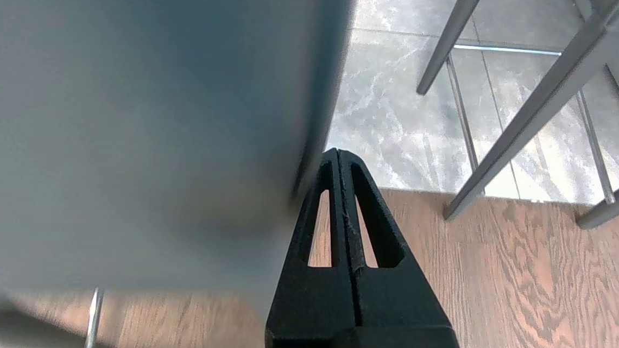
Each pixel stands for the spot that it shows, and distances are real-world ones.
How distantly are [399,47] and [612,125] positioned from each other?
2.257 ft

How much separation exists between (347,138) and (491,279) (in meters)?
0.50

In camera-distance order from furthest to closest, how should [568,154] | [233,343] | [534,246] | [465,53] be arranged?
[465,53] > [568,154] > [534,246] > [233,343]

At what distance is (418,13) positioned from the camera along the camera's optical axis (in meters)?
1.28

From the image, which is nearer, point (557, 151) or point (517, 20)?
point (557, 151)

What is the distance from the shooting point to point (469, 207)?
0.90 meters

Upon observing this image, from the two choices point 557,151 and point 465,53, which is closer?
point 557,151

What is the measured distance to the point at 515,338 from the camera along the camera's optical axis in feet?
2.45

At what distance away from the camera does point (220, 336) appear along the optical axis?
0.72 meters

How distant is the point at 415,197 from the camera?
2.957 feet

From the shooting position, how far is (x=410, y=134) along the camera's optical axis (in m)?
1.00

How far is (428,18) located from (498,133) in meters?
0.52

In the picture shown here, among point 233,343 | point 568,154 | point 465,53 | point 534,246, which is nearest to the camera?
point 233,343

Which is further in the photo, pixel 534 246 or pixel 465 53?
pixel 465 53

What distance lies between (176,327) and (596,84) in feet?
4.67

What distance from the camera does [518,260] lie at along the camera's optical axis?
833mm

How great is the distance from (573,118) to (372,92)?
2.046ft

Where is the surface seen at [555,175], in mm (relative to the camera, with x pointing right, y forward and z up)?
(677, 961, -5)

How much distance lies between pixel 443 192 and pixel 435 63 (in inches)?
14.02

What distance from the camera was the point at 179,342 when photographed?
709mm

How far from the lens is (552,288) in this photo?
0.81m

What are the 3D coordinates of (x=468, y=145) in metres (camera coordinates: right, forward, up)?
(0.378, 0.833, 0.067)

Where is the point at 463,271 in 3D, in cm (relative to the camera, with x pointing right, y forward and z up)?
(35.9, 81.4, -22.8)
